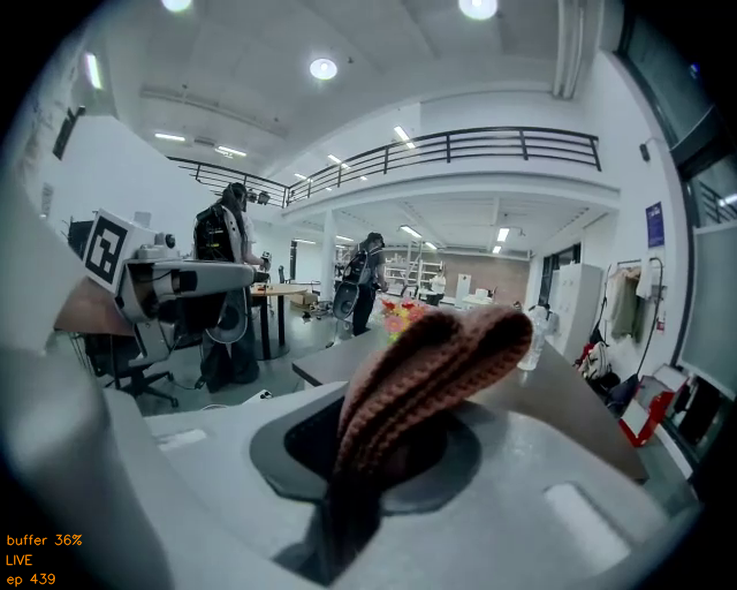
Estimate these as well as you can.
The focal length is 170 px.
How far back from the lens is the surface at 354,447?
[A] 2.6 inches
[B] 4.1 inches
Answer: A
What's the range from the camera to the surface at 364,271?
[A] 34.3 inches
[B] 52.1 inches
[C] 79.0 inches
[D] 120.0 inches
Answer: C
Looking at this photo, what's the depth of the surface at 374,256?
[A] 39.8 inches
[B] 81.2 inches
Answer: B
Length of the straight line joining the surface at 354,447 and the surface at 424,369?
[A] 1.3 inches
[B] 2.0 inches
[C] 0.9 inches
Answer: B
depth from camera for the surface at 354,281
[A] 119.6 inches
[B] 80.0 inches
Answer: B
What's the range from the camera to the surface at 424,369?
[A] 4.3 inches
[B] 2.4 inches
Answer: B
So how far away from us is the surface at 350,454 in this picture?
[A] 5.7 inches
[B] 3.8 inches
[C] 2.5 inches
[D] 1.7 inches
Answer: C
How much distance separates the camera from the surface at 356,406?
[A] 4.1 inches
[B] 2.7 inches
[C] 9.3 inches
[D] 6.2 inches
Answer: B
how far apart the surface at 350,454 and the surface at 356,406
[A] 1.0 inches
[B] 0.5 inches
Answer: A
